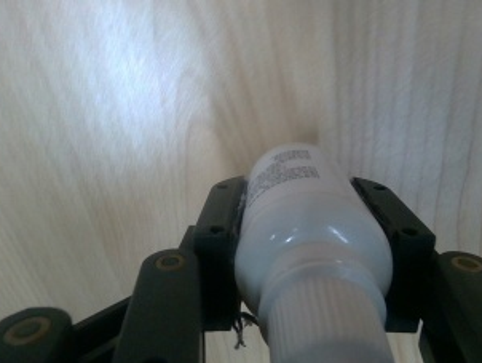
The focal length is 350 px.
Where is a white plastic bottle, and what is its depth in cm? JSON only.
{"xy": [313, 261], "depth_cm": 6.3}
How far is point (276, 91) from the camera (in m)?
0.110
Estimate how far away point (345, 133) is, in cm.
11.8
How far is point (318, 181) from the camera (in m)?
0.078
